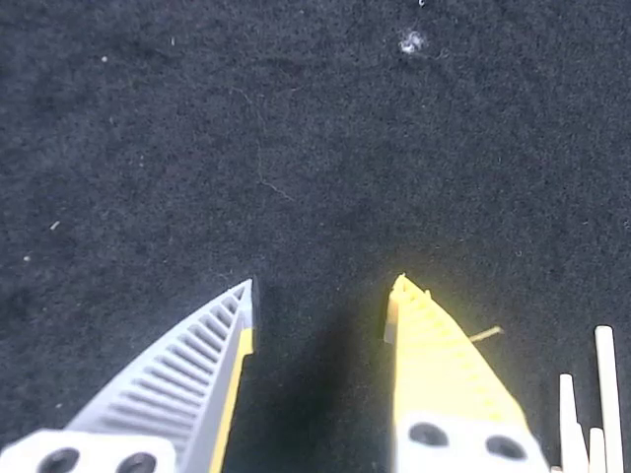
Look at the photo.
> So how far away from us is pixel (x=217, y=390) in this picture?
89 millimetres
> So how far away from us is pixel (x=19, y=78) in this picture?
120 millimetres
> So how far away from us is pixel (x=543, y=74) in this picture?
174 millimetres
